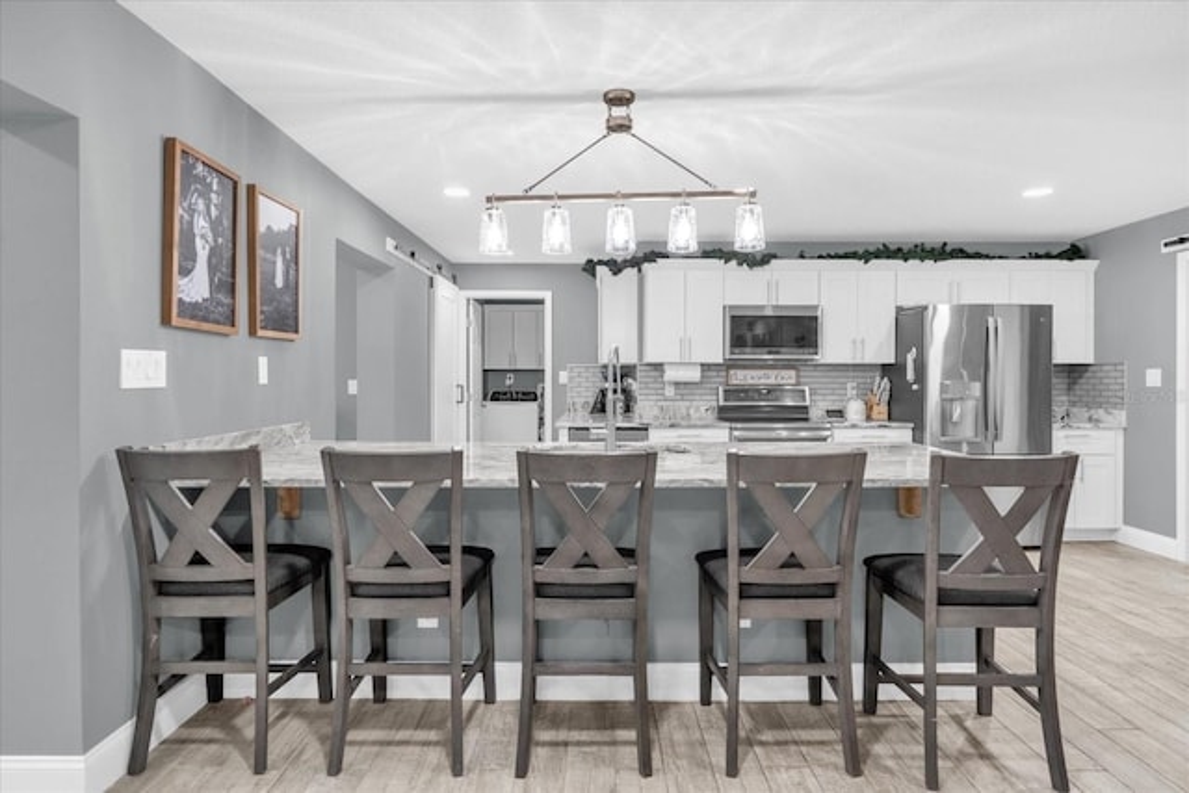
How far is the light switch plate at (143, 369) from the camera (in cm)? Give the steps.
Edge pixels: (119, 369), (167, 369)
Physical size ≈ 15.2 cm
Size in the image = 167 - 119 = 48 px
Focal length ≈ 760 px
Depth = focal length · physical size / size in the image = 760 · 15.2 / 48 = 240.7 cm
